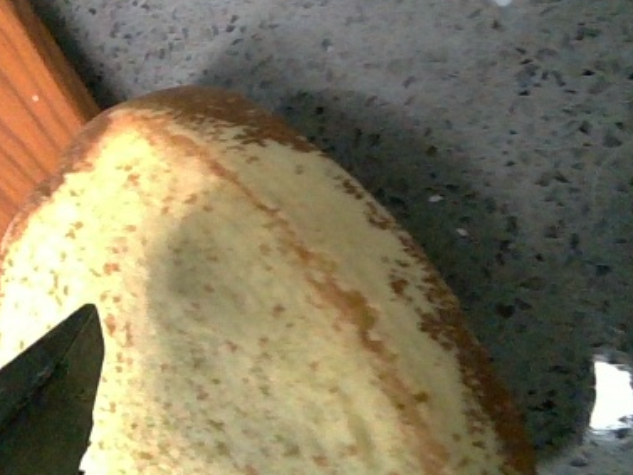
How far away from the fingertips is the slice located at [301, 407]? 1.5 centimetres
